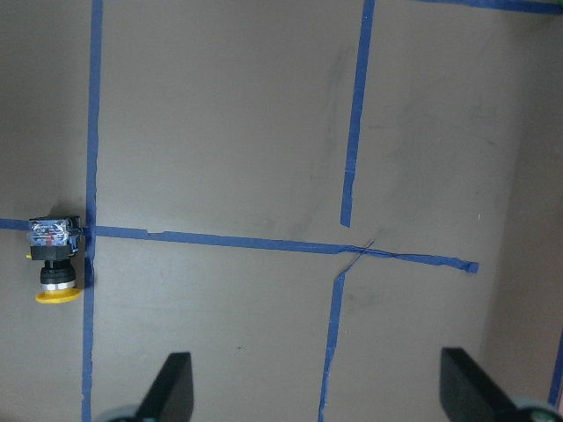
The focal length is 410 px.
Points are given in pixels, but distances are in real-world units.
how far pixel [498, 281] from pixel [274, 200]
236 millimetres
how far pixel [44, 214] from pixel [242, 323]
217 millimetres
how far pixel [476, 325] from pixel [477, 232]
96 millimetres
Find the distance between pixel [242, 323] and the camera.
407 millimetres
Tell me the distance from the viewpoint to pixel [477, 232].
397 millimetres
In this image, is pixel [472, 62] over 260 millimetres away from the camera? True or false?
True
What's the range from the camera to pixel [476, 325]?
411 millimetres
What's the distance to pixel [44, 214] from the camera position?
389 millimetres
